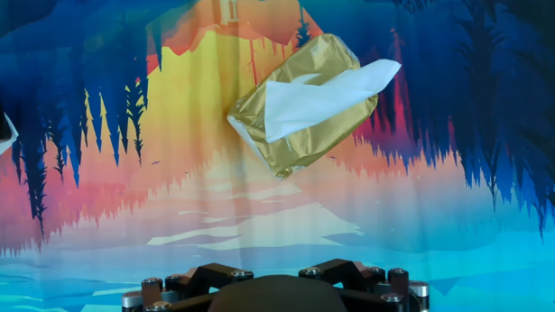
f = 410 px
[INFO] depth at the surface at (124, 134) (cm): 44
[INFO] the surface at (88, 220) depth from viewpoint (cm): 44
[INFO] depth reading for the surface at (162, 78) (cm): 44
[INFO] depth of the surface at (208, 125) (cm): 44
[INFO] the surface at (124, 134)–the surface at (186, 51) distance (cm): 11
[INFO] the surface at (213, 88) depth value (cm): 44
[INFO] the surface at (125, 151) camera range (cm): 44
